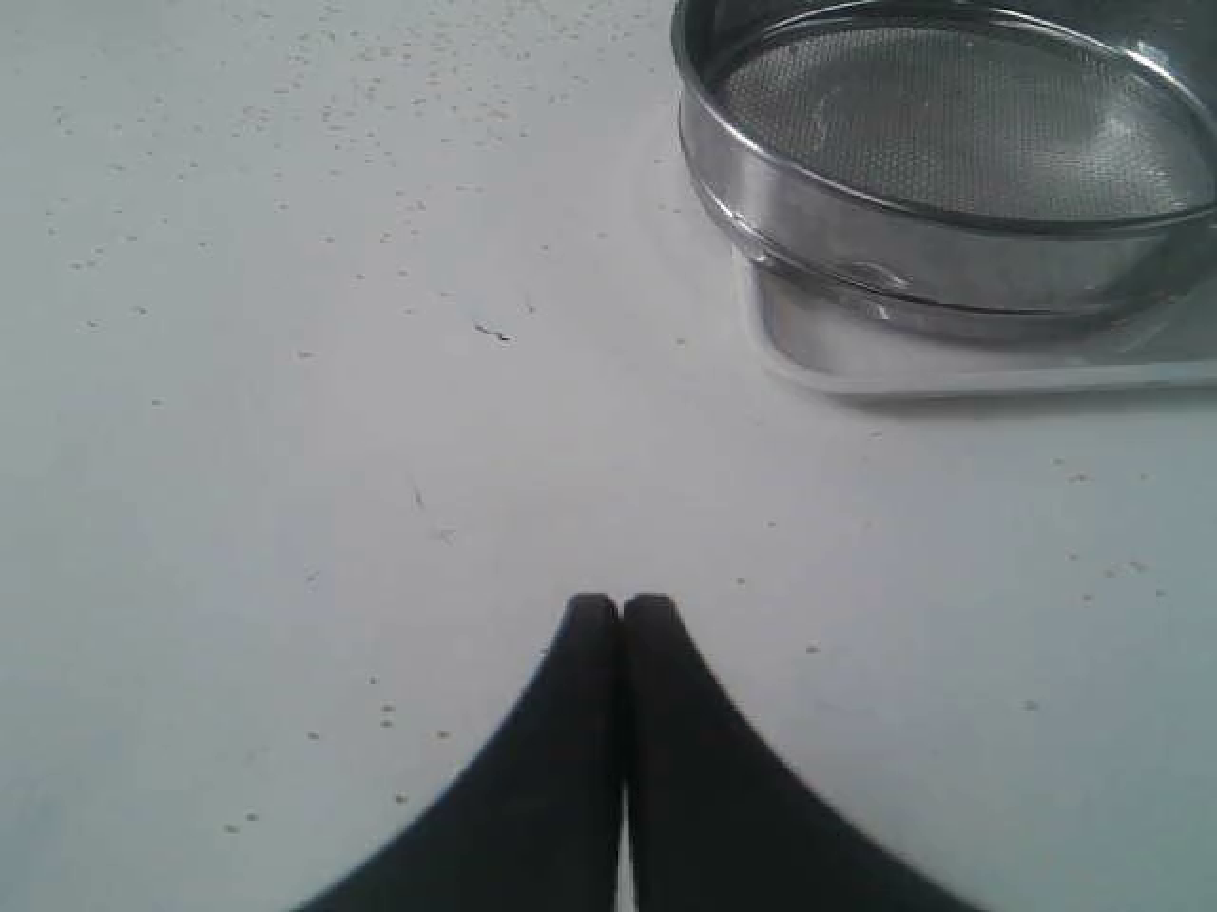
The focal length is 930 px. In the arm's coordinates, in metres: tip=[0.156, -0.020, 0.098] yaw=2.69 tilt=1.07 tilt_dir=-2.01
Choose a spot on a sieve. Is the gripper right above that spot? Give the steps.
Sieve: pixel (953, 135)
Where the gripper would land: (620, 894)
Error right in the picture ≈ 0.127 m
Error up in the picture ≈ 0.256 m
Picture right, in the arm's axes = (cos(yaw), sin(yaw)) = (cos(2.69), sin(2.69)) = (-0.900, 0.436)
Picture up, in the arm's axes = (-sin(yaw), cos(yaw)) = (-0.436, -0.900)
Move = error right * picture right + error up * picture up = 0.127 * (-0.900, 0.436) + 0.256 * (-0.436, -0.900) = (-0.226, -0.175) m
New position = tip + move = (0.156, -0.020) + (-0.226, -0.175) = (-0.070, -0.195) m
Distance to move = sqrt((-0.226)^2 + (-0.175)^2) = 0.286 m
Lined up (within 0.02 m)? 0.286 >= 0.02, so no
